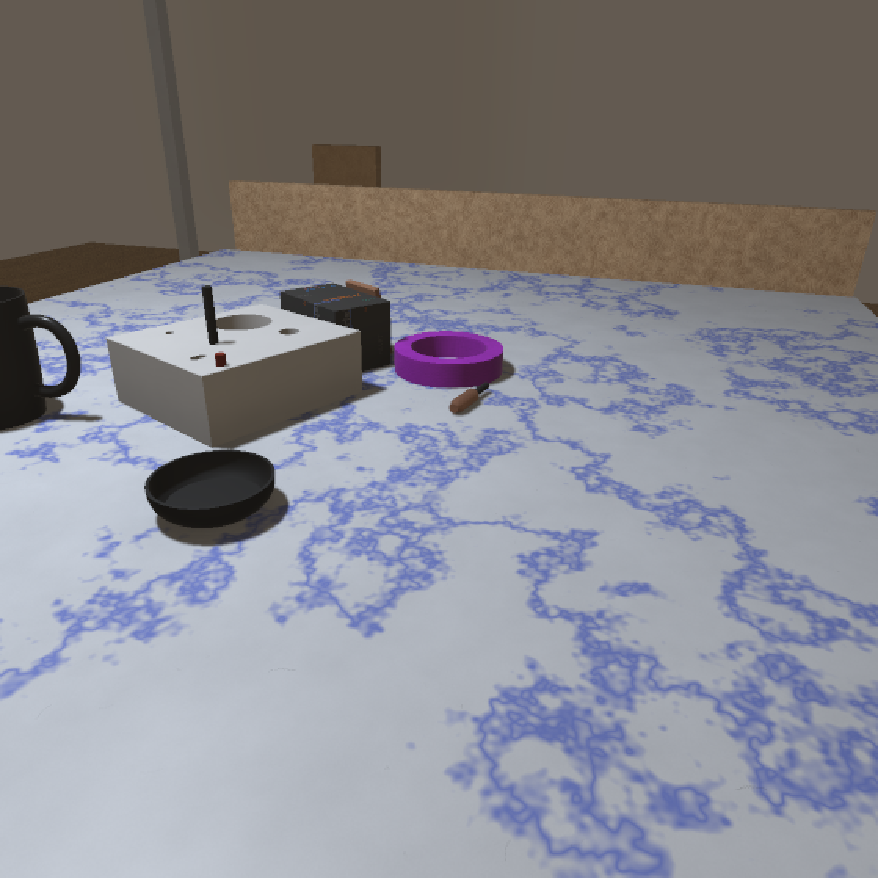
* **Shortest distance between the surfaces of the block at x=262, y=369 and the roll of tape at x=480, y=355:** 4.9cm
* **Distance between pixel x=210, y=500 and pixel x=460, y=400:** 22.9cm
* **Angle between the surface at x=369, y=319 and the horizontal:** 90 degrees
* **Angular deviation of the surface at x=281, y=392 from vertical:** 0 degrees
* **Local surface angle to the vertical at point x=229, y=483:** 88 degrees
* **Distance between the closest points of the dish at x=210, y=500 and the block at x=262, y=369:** 5.1cm
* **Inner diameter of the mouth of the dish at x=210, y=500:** 7.4cm
